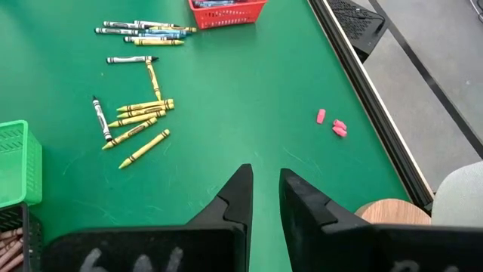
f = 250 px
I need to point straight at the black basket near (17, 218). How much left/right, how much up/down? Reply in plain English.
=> The end effector points straight at the black basket near (17, 218) after shifting 29.3 cm left and 15.0 cm down.
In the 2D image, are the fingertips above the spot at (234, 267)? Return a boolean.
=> True.
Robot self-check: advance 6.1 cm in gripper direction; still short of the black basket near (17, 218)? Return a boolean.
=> True
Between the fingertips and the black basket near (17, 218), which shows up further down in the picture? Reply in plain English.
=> The black basket near (17, 218) is further down in the picture.
